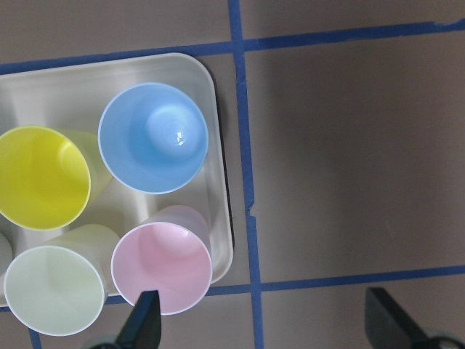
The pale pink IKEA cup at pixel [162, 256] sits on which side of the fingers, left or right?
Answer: Left
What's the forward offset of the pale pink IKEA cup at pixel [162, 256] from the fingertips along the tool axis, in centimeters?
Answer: About 17.4 centimeters
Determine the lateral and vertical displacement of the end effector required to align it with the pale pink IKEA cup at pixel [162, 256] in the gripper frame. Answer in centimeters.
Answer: Left 8.6 centimeters, then down 4.3 centimeters
